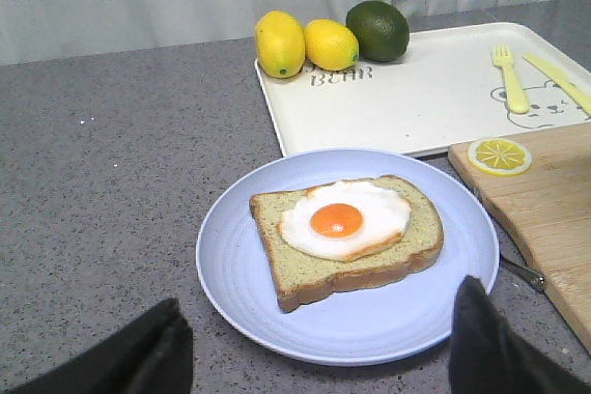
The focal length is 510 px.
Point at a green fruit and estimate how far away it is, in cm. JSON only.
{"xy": [380, 26], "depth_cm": 61.8}
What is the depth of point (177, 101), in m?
0.604
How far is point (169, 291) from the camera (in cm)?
38.8
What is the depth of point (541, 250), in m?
0.387
